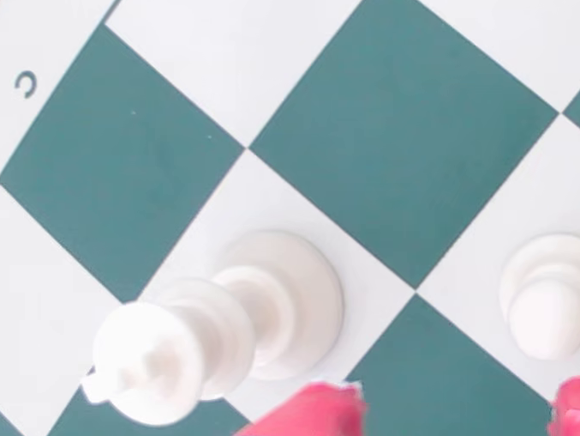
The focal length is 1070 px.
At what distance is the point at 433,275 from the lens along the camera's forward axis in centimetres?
17.2

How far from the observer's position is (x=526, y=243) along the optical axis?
16.4 centimetres

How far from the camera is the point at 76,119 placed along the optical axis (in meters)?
0.190

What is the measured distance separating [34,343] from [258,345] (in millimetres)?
57

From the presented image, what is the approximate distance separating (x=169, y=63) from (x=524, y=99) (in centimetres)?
6.2

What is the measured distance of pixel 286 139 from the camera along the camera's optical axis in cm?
17.8

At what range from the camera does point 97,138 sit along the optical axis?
0.189m

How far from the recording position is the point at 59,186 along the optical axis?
7.57 inches

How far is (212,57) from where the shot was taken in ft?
0.594

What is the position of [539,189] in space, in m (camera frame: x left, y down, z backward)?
(-0.040, -0.005, -0.166)

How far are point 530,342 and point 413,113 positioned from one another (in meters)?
0.047

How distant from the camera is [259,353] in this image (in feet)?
0.541

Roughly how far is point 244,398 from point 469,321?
4.2 centimetres

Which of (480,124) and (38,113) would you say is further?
(38,113)

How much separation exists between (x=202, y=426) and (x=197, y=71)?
63mm

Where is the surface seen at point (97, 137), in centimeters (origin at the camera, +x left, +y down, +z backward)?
(3.6, -1.4, -18.9)

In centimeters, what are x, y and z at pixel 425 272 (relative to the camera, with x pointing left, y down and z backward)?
(-2.2, 0.9, -17.3)

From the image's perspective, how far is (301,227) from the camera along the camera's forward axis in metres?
0.178

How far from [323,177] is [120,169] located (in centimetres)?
3.8
